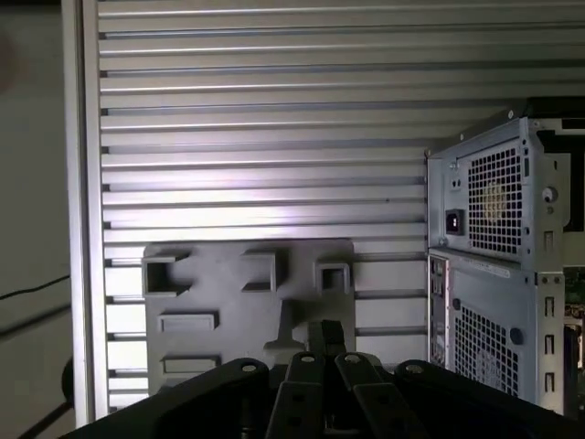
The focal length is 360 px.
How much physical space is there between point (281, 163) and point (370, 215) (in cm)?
10.7

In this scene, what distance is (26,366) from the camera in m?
1.18

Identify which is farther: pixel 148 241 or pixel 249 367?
pixel 148 241

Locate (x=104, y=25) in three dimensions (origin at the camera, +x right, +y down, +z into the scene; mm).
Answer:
(-197, -208, 374)

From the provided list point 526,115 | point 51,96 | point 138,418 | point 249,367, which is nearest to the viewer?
point 138,418

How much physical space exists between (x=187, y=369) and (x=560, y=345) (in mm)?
316

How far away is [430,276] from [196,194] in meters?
0.25

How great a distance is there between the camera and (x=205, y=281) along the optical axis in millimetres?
372

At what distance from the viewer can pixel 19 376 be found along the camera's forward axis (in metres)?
1.18

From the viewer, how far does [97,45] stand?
37.6 cm

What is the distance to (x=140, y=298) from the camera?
382 mm

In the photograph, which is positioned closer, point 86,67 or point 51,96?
point 86,67

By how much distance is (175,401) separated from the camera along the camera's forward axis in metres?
0.09

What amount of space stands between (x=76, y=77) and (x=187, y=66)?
0.12m

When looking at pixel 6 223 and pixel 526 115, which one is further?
pixel 6 223

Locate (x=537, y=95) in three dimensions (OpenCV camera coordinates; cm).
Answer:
(25.1, -13.1, 36.7)

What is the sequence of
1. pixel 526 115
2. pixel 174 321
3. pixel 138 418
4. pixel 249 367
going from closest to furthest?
pixel 138 418 < pixel 249 367 < pixel 526 115 < pixel 174 321

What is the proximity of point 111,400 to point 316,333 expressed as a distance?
33.7 cm

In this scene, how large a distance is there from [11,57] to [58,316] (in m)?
1.01

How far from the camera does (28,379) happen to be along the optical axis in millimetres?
1182

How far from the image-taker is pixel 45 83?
115.9 cm

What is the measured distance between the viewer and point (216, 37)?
1.221 ft

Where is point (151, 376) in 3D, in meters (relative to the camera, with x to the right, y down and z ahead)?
(-0.148, 0.159, 0.374)
